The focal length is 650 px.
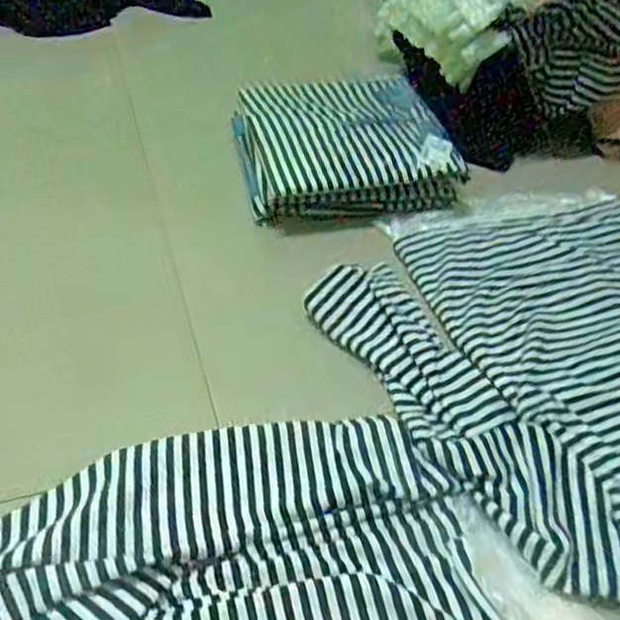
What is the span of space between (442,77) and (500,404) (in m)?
0.55

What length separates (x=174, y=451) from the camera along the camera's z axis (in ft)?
1.90

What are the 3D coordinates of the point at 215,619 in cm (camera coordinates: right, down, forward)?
(-6.9, 22.6, 47.7)

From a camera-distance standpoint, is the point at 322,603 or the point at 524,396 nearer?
the point at 322,603

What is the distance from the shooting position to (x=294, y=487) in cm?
55.7

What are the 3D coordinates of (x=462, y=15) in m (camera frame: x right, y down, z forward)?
(0.209, -0.405, 0.898)

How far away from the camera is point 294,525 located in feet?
1.75

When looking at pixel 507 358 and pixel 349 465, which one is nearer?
pixel 349 465

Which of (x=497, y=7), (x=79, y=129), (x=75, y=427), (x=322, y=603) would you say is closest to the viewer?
(x=322, y=603)

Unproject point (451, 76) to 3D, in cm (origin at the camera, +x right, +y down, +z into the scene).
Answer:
(20.5, -33.8, 94.8)

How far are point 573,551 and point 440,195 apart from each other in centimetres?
47.2

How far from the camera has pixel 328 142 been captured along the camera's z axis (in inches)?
33.90

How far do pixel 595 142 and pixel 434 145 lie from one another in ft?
0.97

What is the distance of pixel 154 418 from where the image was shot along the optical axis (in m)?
0.74

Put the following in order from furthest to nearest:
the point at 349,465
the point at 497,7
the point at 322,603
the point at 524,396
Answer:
the point at 497,7
the point at 524,396
the point at 349,465
the point at 322,603

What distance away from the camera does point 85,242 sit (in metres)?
0.82

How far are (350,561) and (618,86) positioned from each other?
73.2 cm

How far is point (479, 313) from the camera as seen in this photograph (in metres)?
0.74

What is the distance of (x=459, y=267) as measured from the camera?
0.78 metres

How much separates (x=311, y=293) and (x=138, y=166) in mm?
367

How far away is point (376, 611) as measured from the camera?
48.5 cm

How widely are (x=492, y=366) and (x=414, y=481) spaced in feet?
0.55

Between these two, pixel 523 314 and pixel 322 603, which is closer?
pixel 322 603
